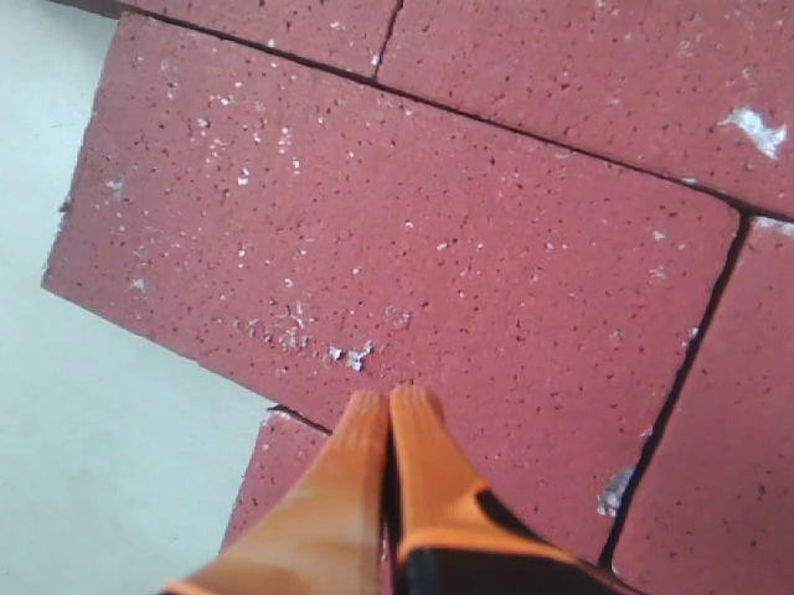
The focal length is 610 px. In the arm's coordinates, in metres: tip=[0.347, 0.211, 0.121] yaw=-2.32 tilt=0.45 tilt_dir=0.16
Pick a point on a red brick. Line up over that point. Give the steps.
Red brick: at (710, 526)
Where the gripper would land: (484, 349)
Gap right in the image ≈ 0.069 m
Gap up in the image ≈ -0.045 m
Image right, in the arm's axes = (cos(yaw), sin(yaw)) = (cos(-2.32), sin(-2.32)) = (-0.681, -0.732)
Image up, in the arm's axes = (-sin(yaw), cos(yaw)) = (0.732, -0.681)
Move = gap right × image right + gap up × image up = 0.069 × (-0.681, -0.732) + (-0.045) × (0.732, -0.681) = (-0.080, -0.020) m
New position = tip + move = (0.347, 0.211) + (-0.080, -0.020) = (0.267, 0.191) m
Length of the move = √((-0.080)² + (-0.020)²) = 0.082 m
Lined up before moving (within 0.02 m)? 0.082 ≥ 0.02, so no
